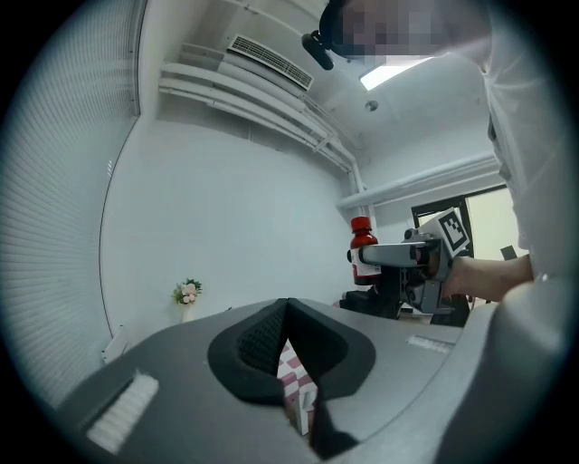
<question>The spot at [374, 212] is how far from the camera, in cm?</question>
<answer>around 206.0 centimeters</answer>
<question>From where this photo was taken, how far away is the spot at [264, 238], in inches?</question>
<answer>around 53.8 inches</answer>
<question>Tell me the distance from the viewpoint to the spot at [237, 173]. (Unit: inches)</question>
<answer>around 50.6 inches</answer>
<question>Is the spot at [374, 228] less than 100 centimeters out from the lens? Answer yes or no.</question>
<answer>no</answer>
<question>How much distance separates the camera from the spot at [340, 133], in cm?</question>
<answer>around 199.6 centimeters</answer>
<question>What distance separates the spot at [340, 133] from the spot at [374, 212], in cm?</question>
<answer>around 147.6 centimeters</answer>
